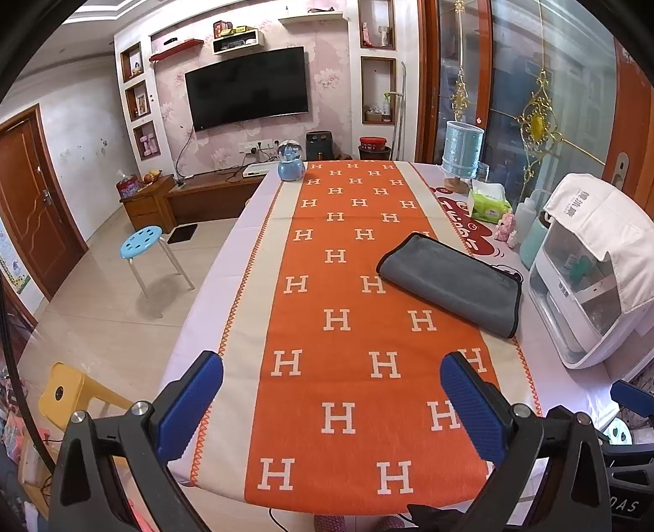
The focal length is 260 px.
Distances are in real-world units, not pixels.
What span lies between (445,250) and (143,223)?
8.864ft

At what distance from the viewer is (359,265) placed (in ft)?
1.80

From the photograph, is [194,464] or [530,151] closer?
[194,464]

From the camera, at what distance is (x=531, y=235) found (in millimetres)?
491

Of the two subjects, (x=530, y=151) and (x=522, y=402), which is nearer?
(x=522, y=402)

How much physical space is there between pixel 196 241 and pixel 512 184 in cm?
223.6

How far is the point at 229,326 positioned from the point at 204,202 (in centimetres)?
209.5

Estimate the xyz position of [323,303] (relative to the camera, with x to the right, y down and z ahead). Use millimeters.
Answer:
(-6, 68, 471)

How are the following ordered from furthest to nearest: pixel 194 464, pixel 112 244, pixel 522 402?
pixel 112 244 > pixel 522 402 > pixel 194 464

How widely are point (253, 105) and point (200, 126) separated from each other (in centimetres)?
56.4

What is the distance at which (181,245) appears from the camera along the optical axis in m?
2.03

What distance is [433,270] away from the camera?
503 millimetres

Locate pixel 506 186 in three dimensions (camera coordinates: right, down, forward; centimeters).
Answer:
(66.9, -30.8, 77.3)

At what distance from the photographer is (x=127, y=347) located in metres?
1.26

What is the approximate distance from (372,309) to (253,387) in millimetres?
243

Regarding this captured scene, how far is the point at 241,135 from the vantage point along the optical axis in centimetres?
213.7

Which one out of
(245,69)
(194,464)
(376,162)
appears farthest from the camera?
(245,69)

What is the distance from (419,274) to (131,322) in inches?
72.68

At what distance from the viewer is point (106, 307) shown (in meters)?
1.52

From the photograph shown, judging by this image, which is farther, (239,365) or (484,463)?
(239,365)

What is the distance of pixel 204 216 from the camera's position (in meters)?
2.26

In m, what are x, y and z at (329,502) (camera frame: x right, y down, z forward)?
(0.002, 0.283, 0.217)

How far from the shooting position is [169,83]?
1681mm
